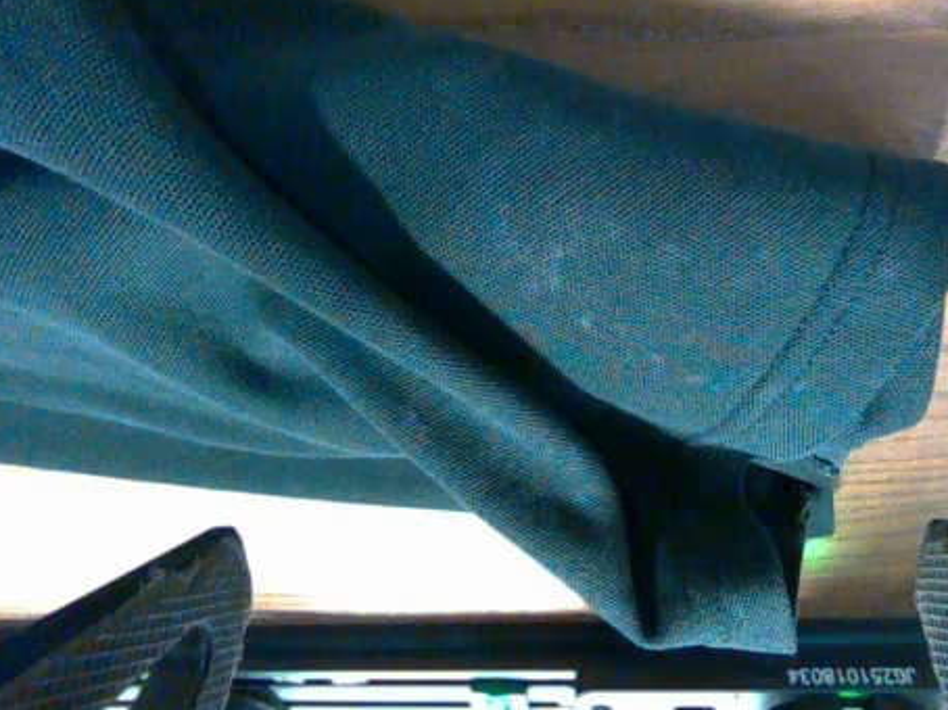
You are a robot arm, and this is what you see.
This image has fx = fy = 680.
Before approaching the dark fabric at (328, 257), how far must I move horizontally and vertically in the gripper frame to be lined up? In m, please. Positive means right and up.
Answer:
(-0.045, 0.032)
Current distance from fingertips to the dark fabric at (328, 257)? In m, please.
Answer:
0.072
